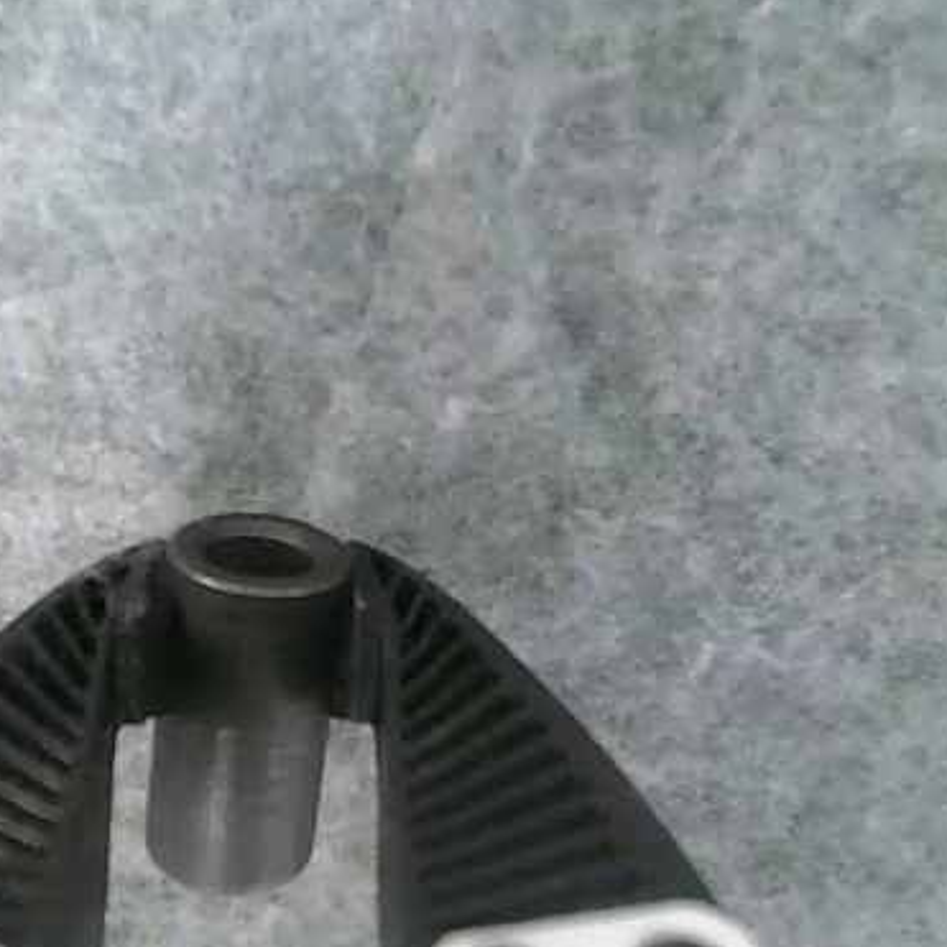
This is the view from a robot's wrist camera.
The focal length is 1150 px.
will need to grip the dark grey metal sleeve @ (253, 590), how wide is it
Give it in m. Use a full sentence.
The dark grey metal sleeve @ (253, 590) is approximately 0.016 metres in width.
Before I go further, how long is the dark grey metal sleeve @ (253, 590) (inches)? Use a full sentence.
The physical length of the dark grey metal sleeve @ (253, 590) comes to roughly 1.6 inches.
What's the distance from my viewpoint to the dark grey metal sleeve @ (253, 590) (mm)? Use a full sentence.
Along the camera's viewing axis, the dark grey metal sleeve @ (253, 590) is 110 millimetres out.
